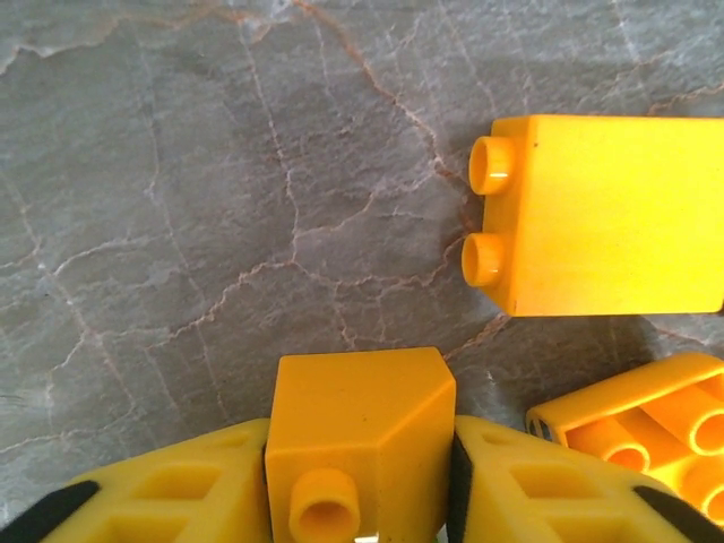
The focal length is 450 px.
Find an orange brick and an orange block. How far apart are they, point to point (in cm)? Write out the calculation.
Orange brick: pixel (360, 441), depth ≈ 6.5 cm
Orange block: pixel (612, 216), depth ≈ 6.9 cm
Offset in the image plane ≈ 5.2 cm
Depth offset = 6.9 − 6.5 = 0.4 cm
Distance = √(offset in the image plane² + depth offset²) = √(5.2² + 0.4²) = 5.2 cm
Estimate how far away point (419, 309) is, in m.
0.087
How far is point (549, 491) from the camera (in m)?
0.071
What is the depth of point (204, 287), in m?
0.082
